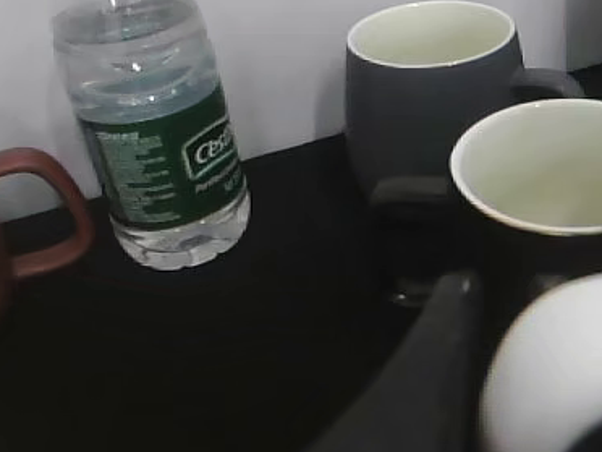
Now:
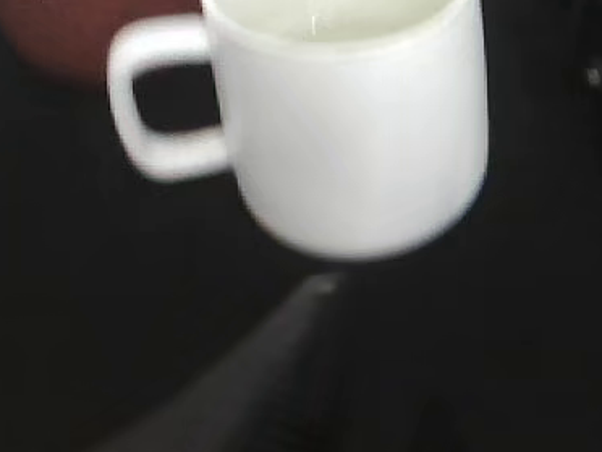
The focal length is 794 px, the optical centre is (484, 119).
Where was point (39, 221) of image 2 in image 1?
out of view
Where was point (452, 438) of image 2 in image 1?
out of view
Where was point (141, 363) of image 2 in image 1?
out of view
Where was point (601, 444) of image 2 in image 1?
out of view
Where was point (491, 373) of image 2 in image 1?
out of view
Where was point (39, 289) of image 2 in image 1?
out of view
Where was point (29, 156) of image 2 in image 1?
out of view
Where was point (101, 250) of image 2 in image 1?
out of view
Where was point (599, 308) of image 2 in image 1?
out of view
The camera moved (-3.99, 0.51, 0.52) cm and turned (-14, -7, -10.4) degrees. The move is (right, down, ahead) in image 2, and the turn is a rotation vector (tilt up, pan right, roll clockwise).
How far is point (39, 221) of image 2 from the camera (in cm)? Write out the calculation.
Match in image 1: out of view, so can't triangulate
Estimated depth ≈ 26.8 cm
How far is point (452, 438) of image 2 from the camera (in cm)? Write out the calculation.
Match in image 1: out of view, so can't triangulate
Estimated depth ≈ 21.4 cm
